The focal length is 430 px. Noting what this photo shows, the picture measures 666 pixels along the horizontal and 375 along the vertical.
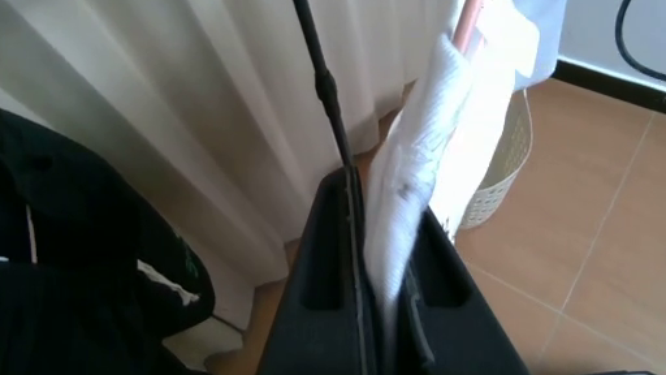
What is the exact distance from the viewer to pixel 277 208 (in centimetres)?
125.1

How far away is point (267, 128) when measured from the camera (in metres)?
1.017

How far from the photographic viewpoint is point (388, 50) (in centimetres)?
131.7

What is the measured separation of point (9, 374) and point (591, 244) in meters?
1.397

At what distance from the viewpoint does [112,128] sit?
669 millimetres

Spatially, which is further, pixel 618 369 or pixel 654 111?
pixel 654 111

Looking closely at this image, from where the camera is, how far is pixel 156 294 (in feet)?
1.670

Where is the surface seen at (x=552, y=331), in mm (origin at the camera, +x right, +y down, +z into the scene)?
(614, 403, 1162)

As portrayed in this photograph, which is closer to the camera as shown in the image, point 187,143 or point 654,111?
point 187,143

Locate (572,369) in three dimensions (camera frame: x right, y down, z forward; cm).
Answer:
(64.2, 48.6, 110.4)

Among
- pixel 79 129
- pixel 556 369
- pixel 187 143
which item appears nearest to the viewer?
pixel 79 129

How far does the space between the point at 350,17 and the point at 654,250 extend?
3.565ft

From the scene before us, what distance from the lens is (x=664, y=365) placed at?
1.061m

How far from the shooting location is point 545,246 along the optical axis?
1.287 m

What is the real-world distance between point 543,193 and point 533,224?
0.404 feet

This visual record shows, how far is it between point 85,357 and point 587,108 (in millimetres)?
1685

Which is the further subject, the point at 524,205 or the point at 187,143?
the point at 524,205

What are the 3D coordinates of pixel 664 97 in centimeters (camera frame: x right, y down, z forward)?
(108.2, -29.6, 137.1)

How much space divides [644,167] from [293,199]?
3.701ft

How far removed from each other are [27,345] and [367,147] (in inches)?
50.33

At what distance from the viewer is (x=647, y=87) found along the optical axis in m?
1.393

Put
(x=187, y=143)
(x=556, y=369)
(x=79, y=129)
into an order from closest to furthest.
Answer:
(x=79, y=129) → (x=187, y=143) → (x=556, y=369)

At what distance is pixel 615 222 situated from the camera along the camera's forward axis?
1276 millimetres
